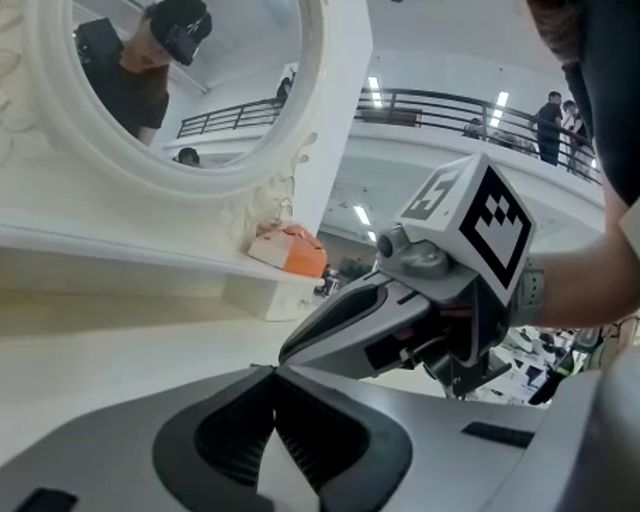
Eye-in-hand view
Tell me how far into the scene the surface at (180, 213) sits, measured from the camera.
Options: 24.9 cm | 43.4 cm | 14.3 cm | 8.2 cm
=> 24.9 cm
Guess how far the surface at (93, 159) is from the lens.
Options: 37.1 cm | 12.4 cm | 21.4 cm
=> 12.4 cm
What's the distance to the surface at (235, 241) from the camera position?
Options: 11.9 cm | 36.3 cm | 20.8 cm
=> 36.3 cm
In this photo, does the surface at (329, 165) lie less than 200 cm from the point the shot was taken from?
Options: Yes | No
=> Yes
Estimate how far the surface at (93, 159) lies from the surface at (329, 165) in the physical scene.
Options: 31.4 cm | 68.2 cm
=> 68.2 cm
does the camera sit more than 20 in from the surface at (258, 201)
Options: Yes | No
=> No
